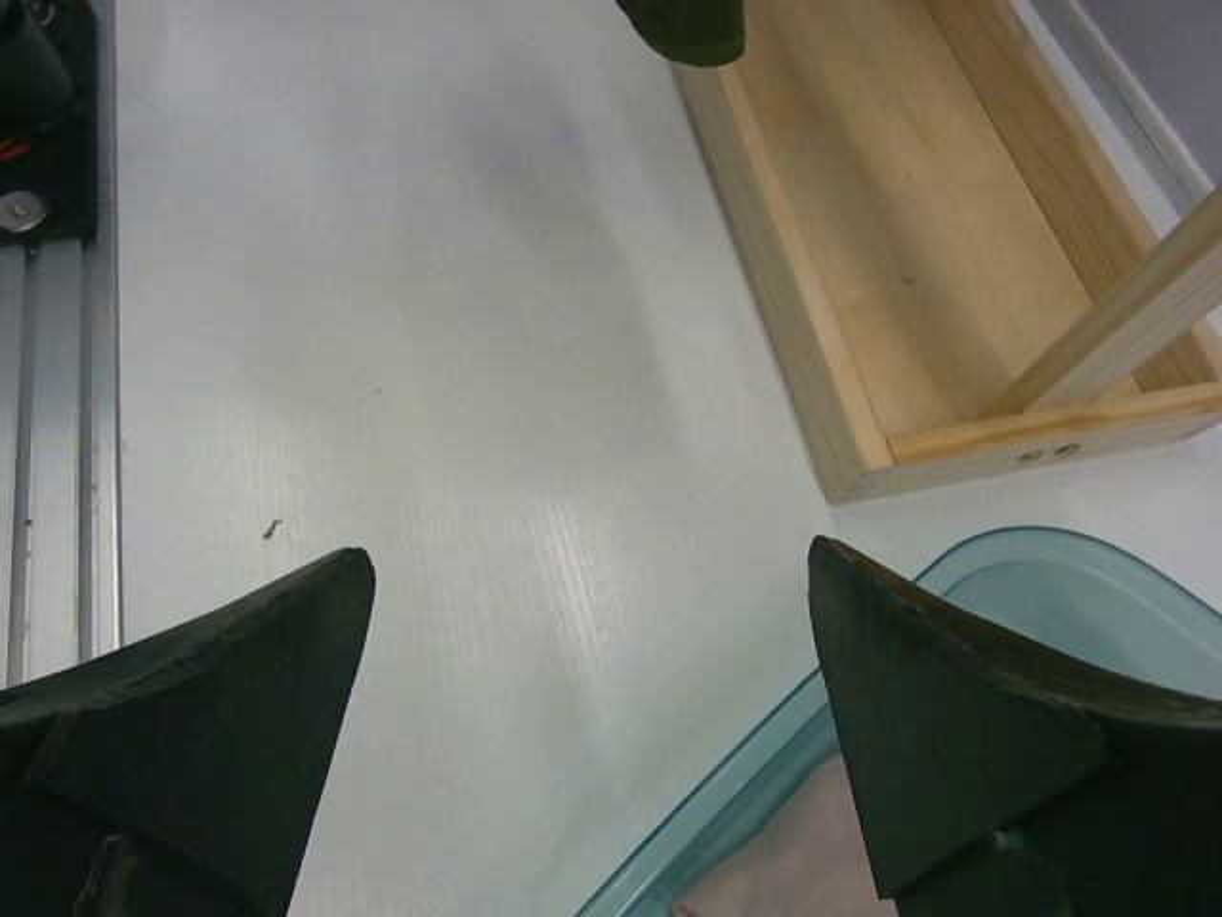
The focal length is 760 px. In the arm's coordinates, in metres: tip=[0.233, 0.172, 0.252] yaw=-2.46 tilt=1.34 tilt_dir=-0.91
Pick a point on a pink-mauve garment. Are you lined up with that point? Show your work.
Pink-mauve garment: at (804, 868)
Going straight down, the gripper lands at: (544, 727)
Offset right in the image ~ 0.106 m
Offset up in the image ~ -0.059 m
Image right, in the arm's axes = (cos(yaw), sin(yaw)) = (cos(-2.46), sin(-2.46)) = (-0.777, -0.630)
Image up, in the arm's axes = (-sin(yaw), cos(yaw)) = (0.630, -0.777)
Move = offset right * image right + offset up * image up = 0.106 * (-0.777, -0.630) + (-0.059) * (0.630, -0.777) = (-0.120, -0.021) m
Goal = tip + move = (0.233, 0.172) + (-0.120, -0.021) = (0.113, 0.151) m
Distance to move = sqrt((-0.120)**2 + (-0.021)**2) = 0.122 m
Lined up (within 0.02 m)? 0.122 >= 0.02, so no
